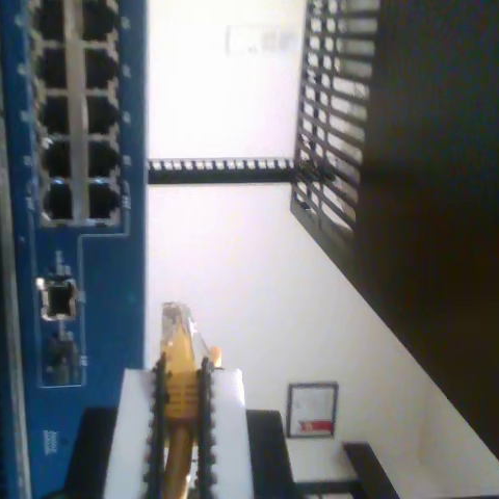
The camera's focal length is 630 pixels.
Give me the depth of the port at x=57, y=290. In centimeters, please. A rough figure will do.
~21 centimeters

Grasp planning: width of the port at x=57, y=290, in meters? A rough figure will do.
~0.01 meters

